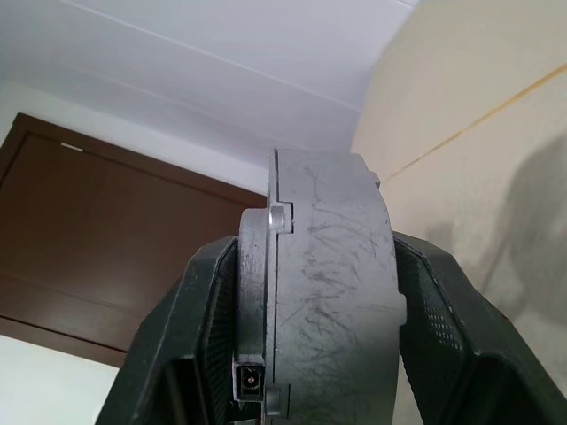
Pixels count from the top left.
**From where this photo was taken, how far away is the spot at 508,273 in centimeters? Tell me briefly.**
21.6 centimetres or so.

**From where this photo was taken, how far away is the spot at 471,223 in centimeters? Tell me briefly.**
27.2 centimetres or so.

**From where this photo was taken, how far away is the spot at 444,215 in centimeters? Tell me briefly.**
31.6 centimetres or so.

